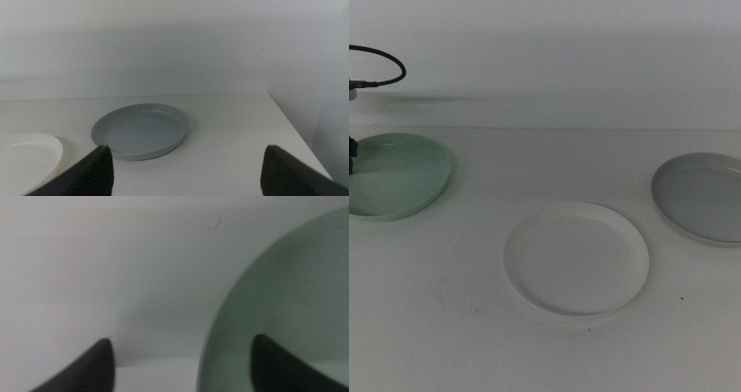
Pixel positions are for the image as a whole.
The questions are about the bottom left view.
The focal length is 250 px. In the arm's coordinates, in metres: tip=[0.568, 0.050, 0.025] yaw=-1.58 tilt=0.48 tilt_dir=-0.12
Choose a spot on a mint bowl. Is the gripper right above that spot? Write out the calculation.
Mint bowl: pixel (283, 294)
Where the gripper would land: (179, 352)
Gap right in the image ~ 0.062 m
Gap up in the image ~ 0.032 m
Image right, in the arm's axes = (cos(yaw), sin(yaw)) = (cos(-1.58), sin(-1.58)) = (-0.009, -1.000)
Image up, in the arm's axes = (-sin(yaw), cos(yaw)) = (1.000, -0.009)
Move = gap right * image right + gap up * image up = 0.062 * (-0.009, -1.000) + 0.032 * (1.000, -0.009) = (0.031, -0.062) m
Goal = tip + move = (0.568, 0.050) + (0.031, -0.062) = (0.599, -0.012) m
Length of the move = sqrt(0.031**2 + (-0.062)**2) = 0.069 m
Lined up (within 0.02 m)? 0.069 >= 0.02, so no
